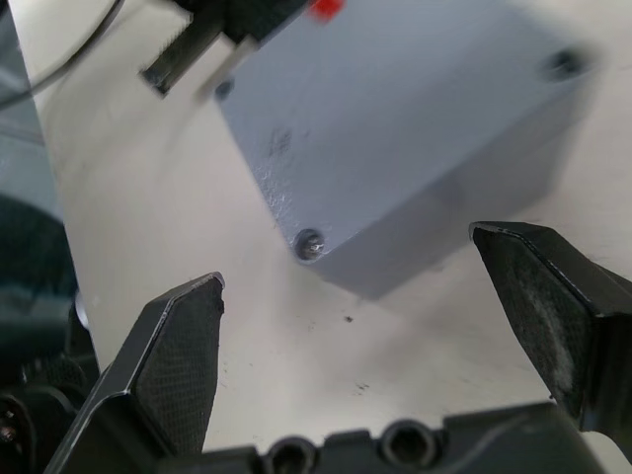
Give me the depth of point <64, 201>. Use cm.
21.2 centimetres

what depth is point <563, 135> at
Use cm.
9.3 centimetres

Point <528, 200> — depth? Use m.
0.121 metres

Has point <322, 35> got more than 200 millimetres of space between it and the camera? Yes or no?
no

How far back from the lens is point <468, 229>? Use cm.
11.7 centimetres

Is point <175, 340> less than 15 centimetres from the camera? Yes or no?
yes

